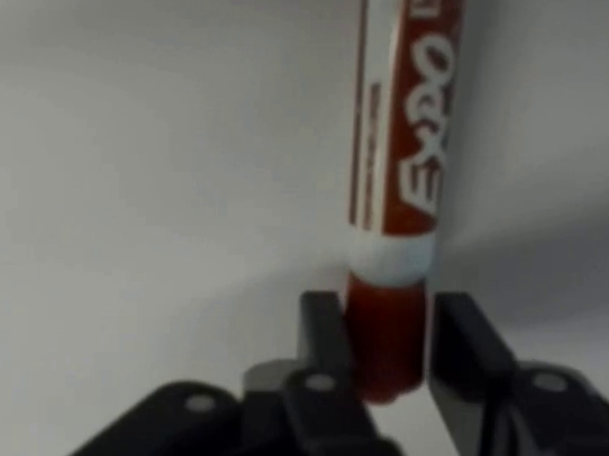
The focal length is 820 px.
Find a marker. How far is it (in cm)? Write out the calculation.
Pixel: (409, 158)
Endpoints: (355, 119), (447, 128)
Size in pixels = sqrt((447 - 355)^2 + (128 - 119)^2) = 92 px
Actual size: about 1.7 cm
Depth = focal length * actual size / size in pixels = 820 * 1.7 / 92 = 15.2 cm
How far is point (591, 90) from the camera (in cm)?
16.5
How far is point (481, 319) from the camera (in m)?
0.15
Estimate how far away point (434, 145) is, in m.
0.15
